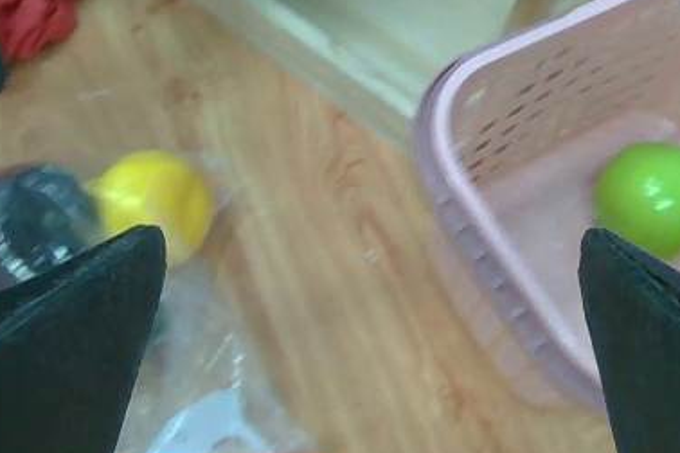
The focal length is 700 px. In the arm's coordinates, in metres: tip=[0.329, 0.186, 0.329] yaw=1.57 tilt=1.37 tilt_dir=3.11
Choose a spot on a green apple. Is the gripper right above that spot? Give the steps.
Green apple: pixel (653, 193)
Where the gripper would land: (310, 432)
Offset right in the picture ≈ 0.208 m
Offset up in the picture ≈ 0.138 m
Picture right, in the arm's axes = (cos(yaw), sin(yaw)) = (cos(1.57), sin(1.57)) = (0.001, 1.000)
Picture up, in the arm's axes = (-sin(yaw), cos(yaw)) = (-1.000, 0.001)
Move = offset right × picture right + offset up × picture up = 0.208 × (0.001, 1.000) + 0.138 × (-1.000, 0.001) = (-0.138, 0.208) m
Goal = tip + move = (0.329, 0.186) + (-0.138, 0.208) = (0.191, 0.394) m
Length of the move = √((-0.138)² + 0.208²) = 0.250 m
Lined up (within 0.02 m)? 0.250 ≥ 0.02, so no
